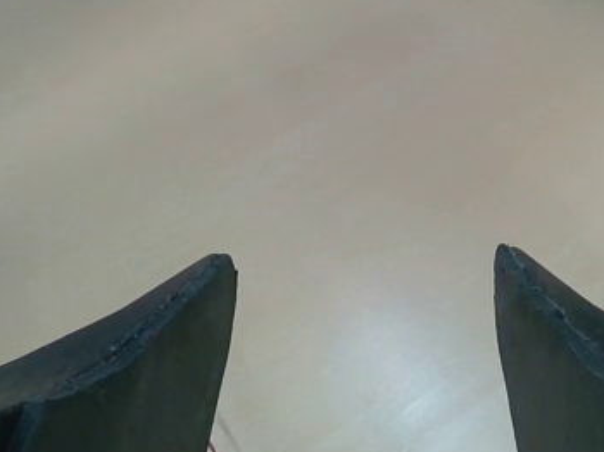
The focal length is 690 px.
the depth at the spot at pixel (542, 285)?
11.4 centimetres
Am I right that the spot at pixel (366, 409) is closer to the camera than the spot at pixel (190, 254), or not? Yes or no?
yes
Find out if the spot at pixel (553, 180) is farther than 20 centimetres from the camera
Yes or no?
yes
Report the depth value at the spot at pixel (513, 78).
40.5 centimetres
